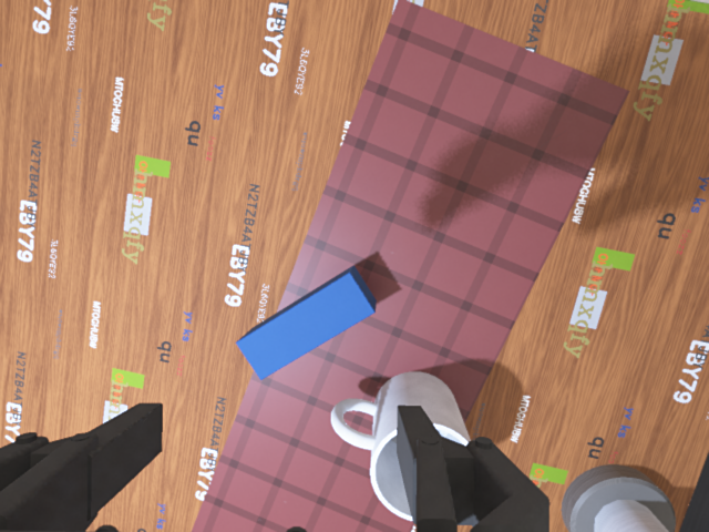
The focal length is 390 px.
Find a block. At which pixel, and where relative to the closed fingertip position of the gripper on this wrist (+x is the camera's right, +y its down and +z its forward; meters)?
(308, 323), offset (-0.010, -0.014, 0.175)

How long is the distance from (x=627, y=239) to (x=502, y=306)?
11.7 cm

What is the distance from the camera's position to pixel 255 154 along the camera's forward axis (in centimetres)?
34.8

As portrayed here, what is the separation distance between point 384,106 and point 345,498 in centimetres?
36.8

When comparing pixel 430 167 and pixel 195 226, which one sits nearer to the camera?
pixel 430 167

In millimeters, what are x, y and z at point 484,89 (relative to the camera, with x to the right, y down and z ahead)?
(108, -146, 326)

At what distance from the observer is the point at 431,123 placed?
33.3 centimetres

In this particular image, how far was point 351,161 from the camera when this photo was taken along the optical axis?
0.342 m

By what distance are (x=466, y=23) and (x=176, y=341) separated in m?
0.381

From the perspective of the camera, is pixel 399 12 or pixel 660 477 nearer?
pixel 399 12

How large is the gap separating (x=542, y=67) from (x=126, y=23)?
0.353 meters

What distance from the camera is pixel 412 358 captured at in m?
0.363

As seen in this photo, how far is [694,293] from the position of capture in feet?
1.105

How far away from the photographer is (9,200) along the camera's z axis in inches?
14.60

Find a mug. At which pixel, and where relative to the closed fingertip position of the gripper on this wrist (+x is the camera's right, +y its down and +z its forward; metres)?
(384, 428), offset (0.050, 0.061, 0.147)

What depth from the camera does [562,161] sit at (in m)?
0.329

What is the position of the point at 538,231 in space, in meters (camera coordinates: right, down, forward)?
(0.159, -0.030, 0.339)

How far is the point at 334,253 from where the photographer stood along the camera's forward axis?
354mm
